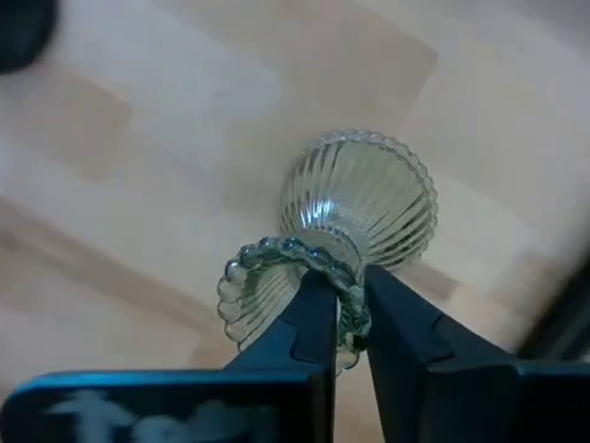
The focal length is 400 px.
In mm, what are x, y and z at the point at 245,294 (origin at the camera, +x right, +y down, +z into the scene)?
(-14, 21, 115)

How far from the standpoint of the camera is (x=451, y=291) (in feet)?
0.666

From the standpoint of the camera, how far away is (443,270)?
20.1 cm

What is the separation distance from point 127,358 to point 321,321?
0.191m

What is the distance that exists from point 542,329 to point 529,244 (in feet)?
0.153

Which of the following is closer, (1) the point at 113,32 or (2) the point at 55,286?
(1) the point at 113,32

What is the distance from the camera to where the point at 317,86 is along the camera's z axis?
0.184 metres

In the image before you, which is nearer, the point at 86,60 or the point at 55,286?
the point at 86,60

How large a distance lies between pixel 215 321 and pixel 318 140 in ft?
0.360

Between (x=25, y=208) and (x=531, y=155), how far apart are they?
0.825 ft

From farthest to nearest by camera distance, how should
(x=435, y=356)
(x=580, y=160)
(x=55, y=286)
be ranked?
(x=55, y=286) > (x=580, y=160) > (x=435, y=356)

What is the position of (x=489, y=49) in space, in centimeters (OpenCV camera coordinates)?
(8.8, -7.7, 17.4)

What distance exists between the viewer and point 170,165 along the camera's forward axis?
0.650 feet

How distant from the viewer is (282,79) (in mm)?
184

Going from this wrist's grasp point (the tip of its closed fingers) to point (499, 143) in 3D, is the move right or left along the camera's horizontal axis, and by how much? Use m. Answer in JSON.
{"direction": "right", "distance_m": 0.080}

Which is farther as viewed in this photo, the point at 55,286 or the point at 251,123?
the point at 55,286

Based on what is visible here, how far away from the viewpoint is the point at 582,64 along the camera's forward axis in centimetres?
17.2

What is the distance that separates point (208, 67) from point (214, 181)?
0.053 meters

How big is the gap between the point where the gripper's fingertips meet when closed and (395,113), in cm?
10.6

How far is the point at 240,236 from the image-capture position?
204mm

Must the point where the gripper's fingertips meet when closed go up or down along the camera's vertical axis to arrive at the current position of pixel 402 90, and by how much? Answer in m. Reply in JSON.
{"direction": "up", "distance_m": 0.079}

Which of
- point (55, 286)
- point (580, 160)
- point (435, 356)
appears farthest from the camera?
point (55, 286)

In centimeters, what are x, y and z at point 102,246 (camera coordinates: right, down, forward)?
(-9.9, 1.3, 21.1)

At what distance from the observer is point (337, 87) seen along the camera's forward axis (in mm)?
183

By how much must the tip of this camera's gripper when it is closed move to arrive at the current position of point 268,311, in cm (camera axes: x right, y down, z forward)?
(-2.5, 0.8, 0.9)

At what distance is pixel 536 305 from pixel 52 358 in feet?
0.870

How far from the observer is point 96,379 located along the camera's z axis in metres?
0.035
